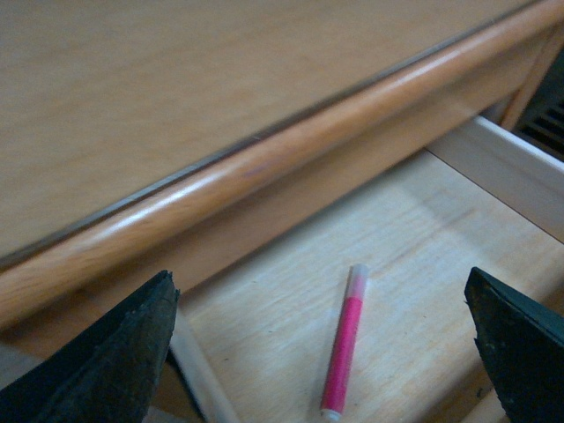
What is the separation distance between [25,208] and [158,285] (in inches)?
3.83

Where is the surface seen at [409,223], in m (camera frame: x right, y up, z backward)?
(0.138, -0.007, -0.380)

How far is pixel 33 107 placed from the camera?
190mm

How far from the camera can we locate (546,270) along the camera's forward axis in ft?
1.08

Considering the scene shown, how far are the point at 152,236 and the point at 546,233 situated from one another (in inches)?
15.00

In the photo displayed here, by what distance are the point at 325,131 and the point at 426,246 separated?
9.23 inches

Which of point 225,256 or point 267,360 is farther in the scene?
point 267,360

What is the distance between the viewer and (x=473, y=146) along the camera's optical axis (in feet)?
1.21

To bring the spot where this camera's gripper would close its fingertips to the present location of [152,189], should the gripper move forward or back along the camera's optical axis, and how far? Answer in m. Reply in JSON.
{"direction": "forward", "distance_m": 0.049}

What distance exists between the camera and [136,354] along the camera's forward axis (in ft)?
0.26

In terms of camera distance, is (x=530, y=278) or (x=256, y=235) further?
(x=530, y=278)

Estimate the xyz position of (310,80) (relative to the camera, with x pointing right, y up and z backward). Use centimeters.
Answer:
(1.6, 7.6, -19.5)

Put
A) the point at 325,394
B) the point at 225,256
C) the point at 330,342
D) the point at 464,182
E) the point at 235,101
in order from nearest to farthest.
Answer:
the point at 235,101
the point at 225,256
the point at 325,394
the point at 330,342
the point at 464,182

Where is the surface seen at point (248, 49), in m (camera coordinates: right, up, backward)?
(-0.021, 0.105, -0.220)

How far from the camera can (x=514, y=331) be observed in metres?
0.08

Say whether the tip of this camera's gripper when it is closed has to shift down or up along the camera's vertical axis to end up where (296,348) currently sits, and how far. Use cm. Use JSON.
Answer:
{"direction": "down", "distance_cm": 9.6}

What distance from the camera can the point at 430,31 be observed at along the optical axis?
0.22 metres

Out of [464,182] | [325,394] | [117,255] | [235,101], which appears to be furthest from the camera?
[464,182]

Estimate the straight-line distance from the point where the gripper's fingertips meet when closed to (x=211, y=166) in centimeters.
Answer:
8.3

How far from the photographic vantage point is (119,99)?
0.19m

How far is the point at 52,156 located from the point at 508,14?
27.7 centimetres

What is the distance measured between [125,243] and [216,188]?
0.147ft

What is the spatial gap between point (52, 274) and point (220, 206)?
0.238ft

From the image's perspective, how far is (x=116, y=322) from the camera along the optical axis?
76 mm

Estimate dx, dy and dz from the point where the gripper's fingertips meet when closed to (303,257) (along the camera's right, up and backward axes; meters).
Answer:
(0.012, -0.024, -0.259)

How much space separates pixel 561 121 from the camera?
2.599ft
